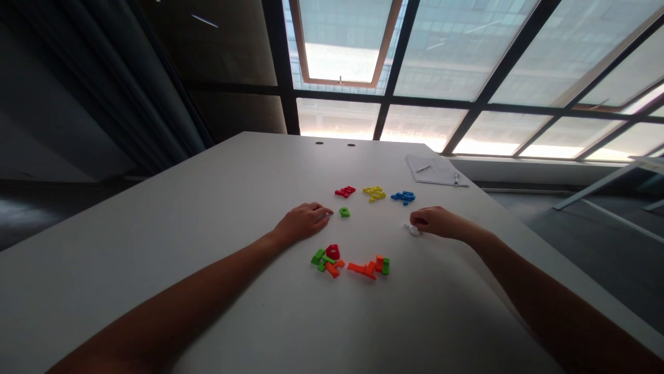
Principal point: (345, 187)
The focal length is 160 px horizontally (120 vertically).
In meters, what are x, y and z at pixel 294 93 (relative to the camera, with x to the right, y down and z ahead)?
(-0.405, -0.993, 1.296)

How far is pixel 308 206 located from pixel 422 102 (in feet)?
5.338

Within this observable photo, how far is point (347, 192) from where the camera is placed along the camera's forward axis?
549 millimetres

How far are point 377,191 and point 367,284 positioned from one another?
13.78 inches

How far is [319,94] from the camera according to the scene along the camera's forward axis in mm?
1325

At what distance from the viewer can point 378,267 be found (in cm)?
33.7

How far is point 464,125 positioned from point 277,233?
6.539ft

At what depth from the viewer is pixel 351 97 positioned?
135.8 cm

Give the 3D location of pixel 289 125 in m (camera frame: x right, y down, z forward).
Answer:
(-0.522, -0.770, 1.525)

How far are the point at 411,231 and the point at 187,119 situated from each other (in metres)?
1.917

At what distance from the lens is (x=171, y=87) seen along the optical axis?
112.7 cm

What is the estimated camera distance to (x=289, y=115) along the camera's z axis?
4.698 feet

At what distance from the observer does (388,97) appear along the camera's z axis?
4.300 ft

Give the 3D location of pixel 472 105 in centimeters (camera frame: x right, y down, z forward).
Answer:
(111.1, -94.7, 141.9)

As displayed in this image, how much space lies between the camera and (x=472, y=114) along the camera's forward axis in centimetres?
145.9

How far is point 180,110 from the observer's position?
4.130ft

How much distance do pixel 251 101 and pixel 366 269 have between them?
1697 mm
